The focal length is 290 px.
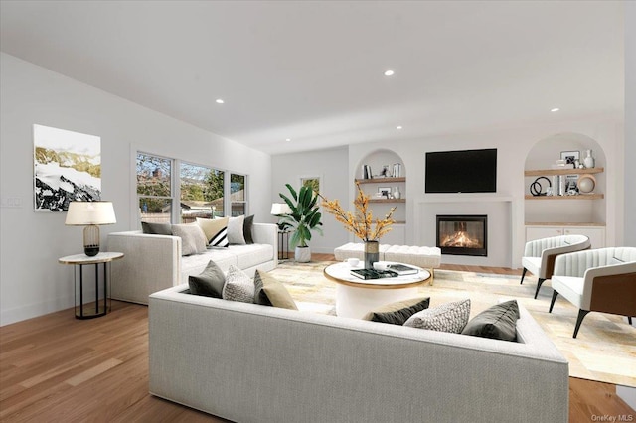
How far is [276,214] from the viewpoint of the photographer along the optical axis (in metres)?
6.00

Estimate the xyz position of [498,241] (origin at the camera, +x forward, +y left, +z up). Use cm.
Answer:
(530, -326, -55)

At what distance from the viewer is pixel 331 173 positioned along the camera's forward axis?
6797mm

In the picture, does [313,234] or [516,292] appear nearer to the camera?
[516,292]

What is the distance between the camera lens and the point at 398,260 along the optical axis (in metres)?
4.02

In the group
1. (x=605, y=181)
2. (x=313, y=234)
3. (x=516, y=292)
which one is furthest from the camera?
(x=313, y=234)

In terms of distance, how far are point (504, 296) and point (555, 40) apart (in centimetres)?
268

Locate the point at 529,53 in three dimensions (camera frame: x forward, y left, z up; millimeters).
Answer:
(2609, -1876, 1408)

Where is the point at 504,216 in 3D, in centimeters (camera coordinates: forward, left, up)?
(527, -335, -10)

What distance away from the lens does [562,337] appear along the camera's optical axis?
95.5 inches

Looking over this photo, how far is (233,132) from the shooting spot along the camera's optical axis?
17.1 feet

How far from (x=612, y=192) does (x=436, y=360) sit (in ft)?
18.2

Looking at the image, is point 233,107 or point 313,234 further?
point 313,234

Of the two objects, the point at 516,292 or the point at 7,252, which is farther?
the point at 516,292

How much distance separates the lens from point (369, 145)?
240 inches

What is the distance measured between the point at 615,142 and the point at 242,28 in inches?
227

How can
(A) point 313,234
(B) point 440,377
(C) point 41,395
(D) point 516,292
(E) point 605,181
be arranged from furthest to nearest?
1. (A) point 313,234
2. (E) point 605,181
3. (D) point 516,292
4. (C) point 41,395
5. (B) point 440,377

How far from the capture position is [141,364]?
199cm

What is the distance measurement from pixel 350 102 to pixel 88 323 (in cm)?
369

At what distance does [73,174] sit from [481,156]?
19.8 ft

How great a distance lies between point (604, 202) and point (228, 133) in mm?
6363

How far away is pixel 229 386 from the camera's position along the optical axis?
139 centimetres

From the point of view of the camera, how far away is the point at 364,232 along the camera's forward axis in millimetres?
2861
